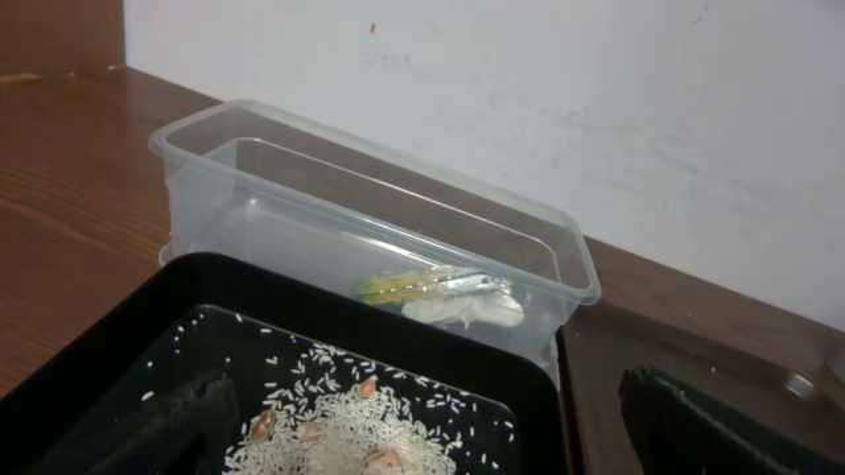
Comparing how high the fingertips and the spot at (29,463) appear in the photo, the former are higher.
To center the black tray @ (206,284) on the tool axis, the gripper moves 14.9 centimetres left and 8.4 centimetres down.
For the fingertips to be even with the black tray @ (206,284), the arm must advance 17.7 centimetres.
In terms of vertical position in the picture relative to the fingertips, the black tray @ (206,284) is further up.
